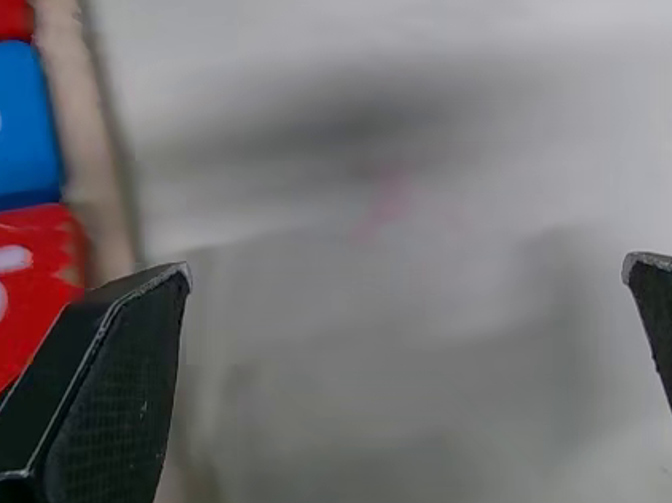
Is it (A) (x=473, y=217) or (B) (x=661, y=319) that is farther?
(A) (x=473, y=217)

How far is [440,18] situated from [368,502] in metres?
0.12

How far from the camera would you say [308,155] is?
0.14 metres

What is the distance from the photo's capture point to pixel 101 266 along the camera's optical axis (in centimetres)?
11.4

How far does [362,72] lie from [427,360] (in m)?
0.07

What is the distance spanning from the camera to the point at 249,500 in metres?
0.11

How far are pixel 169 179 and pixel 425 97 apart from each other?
0.209 ft

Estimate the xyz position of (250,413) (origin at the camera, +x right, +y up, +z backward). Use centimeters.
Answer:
(-1.6, -3.0, -11.9)

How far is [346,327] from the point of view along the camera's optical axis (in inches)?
5.07

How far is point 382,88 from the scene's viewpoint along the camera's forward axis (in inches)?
5.86

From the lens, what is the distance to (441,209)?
14.2 centimetres

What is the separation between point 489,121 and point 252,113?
2.24 inches

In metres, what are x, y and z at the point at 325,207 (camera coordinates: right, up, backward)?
(-0.002, 0.010, -0.136)

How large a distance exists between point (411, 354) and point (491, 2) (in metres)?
0.10

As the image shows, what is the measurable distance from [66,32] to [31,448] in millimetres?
96

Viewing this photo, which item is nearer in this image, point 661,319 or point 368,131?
point 661,319

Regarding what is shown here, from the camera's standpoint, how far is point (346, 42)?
0.15 metres

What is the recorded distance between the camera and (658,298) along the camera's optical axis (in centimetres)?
9.5

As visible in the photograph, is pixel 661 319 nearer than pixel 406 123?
Yes

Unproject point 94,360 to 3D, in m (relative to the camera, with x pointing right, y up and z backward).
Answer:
(-0.026, -0.012, -0.067)

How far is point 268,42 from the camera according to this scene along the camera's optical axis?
0.476 ft
